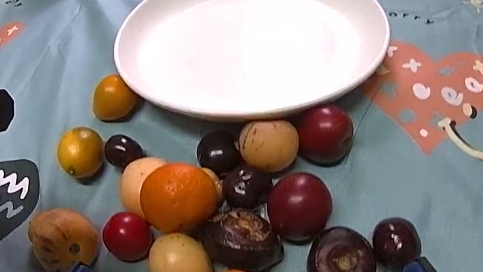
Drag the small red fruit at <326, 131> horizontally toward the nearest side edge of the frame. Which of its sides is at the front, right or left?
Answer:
right
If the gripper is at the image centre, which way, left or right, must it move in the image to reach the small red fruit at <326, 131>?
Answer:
right
